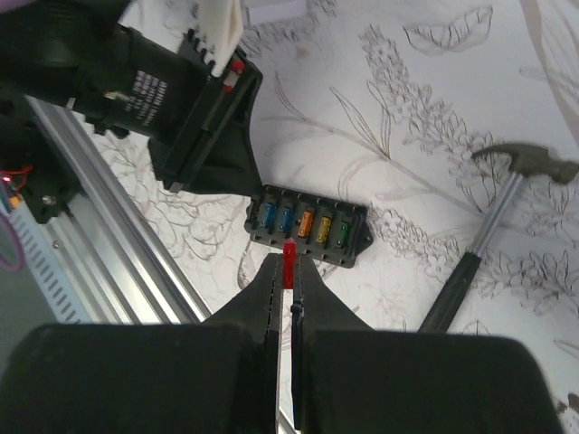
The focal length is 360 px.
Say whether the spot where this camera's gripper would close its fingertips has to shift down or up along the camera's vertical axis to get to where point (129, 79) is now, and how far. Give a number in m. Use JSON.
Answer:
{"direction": "up", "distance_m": 0.096}

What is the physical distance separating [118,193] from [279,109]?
7.93 inches

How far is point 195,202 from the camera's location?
351mm

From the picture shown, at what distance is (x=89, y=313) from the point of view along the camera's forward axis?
0.38 m

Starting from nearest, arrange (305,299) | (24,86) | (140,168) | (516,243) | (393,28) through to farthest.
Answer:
(305,299)
(24,86)
(516,243)
(393,28)
(140,168)

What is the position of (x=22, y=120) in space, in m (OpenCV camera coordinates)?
(-0.323, -0.118, 0.420)

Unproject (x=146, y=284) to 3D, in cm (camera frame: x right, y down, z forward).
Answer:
(-15.0, 6.7, 36.4)

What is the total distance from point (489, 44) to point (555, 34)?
1.66 inches

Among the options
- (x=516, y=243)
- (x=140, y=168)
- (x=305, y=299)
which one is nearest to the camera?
(x=305, y=299)

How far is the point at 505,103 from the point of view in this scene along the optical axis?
0.27 metres

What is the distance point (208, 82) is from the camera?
0.21 meters

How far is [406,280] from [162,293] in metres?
0.23

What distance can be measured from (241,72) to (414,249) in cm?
18.2

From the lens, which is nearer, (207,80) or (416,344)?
(416,344)

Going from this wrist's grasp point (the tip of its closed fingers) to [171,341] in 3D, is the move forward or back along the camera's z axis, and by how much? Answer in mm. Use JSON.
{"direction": "back", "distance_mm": 115}

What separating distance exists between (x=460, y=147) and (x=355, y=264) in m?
0.12

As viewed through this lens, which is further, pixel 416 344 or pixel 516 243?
pixel 516 243

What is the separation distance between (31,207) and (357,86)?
0.39 metres

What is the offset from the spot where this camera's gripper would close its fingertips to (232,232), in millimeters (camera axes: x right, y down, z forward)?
(-51, -5, 186)

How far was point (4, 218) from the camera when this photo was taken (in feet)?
1.42

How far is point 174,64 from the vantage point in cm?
21.3

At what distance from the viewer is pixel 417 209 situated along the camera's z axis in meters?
0.28

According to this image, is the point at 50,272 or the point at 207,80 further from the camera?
the point at 50,272

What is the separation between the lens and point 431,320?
26.2 centimetres

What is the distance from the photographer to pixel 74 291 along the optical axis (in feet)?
1.28

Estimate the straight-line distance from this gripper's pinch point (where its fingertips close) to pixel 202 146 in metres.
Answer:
0.12

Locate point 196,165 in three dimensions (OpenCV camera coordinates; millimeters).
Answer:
(-65, -36, 240)
